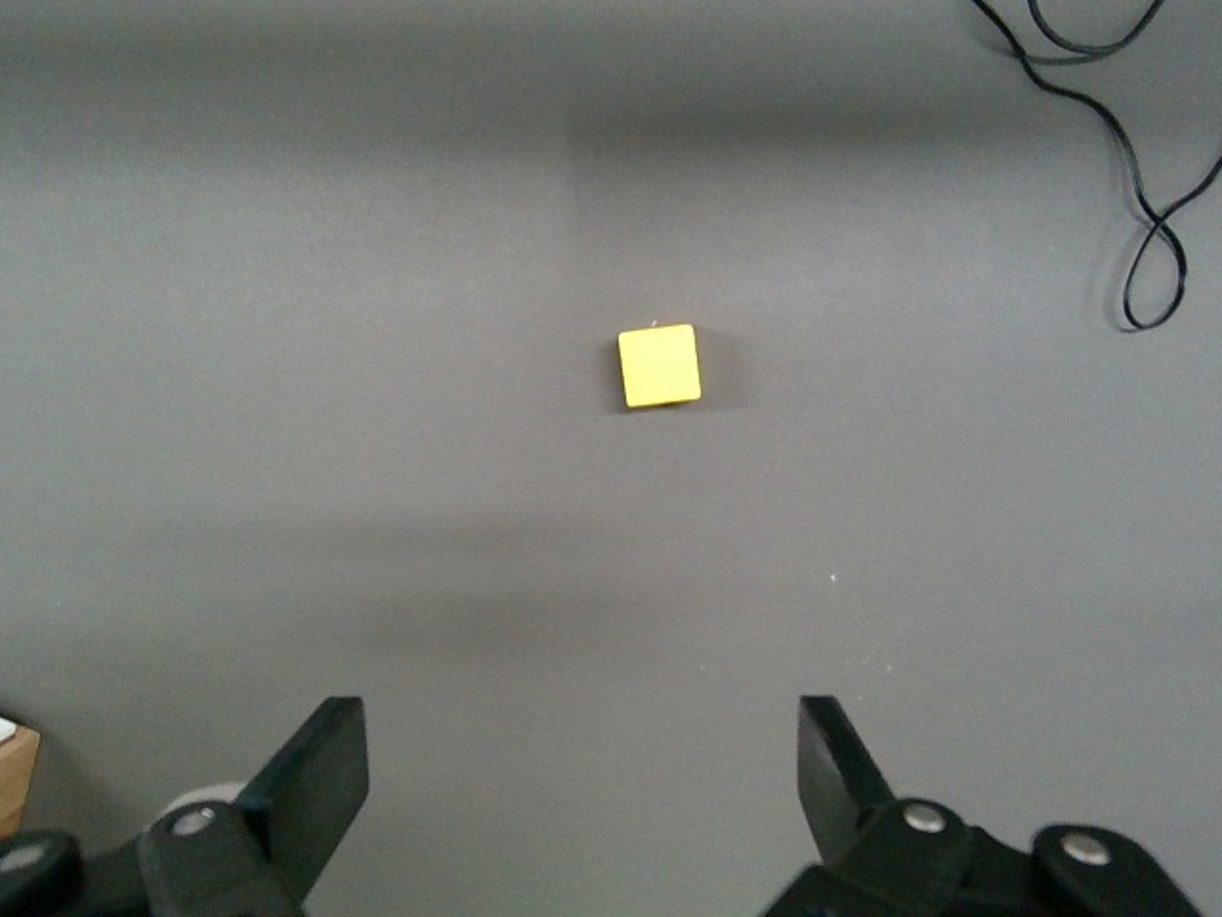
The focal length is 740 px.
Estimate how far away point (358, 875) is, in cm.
65.5
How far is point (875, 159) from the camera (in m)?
0.509
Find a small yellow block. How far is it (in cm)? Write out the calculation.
Location: (659, 363)
Edges: (655, 327), (665, 404)
Apparent span = √((665 - 655)² + (404 - 327)²) = 78 px
Actual span ≈ 5.3 cm
Depth = focal length · actual span / apparent span = 740 · 5.3 / 78 = 50.3 cm
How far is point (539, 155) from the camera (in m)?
0.527
